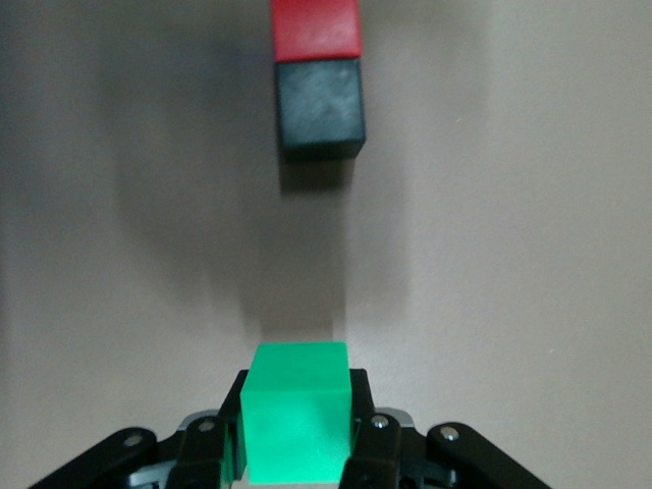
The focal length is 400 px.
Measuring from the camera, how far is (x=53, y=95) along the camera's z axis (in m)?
0.18

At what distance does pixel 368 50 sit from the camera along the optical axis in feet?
0.63

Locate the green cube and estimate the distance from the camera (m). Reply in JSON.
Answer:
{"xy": [300, 424], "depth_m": 0.118}

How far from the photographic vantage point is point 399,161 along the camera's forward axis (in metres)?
0.20

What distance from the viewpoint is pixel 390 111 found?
0.19 meters

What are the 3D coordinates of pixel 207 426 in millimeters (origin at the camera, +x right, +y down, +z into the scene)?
(-36, 53, 115)

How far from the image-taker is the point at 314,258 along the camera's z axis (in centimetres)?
19.5

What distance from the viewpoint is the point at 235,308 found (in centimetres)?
19.4

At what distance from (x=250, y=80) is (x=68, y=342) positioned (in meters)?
0.15

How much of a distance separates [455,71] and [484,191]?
61mm

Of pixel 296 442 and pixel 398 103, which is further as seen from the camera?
pixel 398 103

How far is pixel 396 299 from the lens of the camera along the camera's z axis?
0.647 feet

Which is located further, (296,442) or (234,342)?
(234,342)

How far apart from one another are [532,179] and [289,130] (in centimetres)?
12.7

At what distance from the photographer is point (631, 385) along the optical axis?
20.6cm

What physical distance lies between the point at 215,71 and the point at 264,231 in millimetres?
81

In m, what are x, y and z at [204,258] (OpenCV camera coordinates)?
(-0.061, 0.006, 0.192)
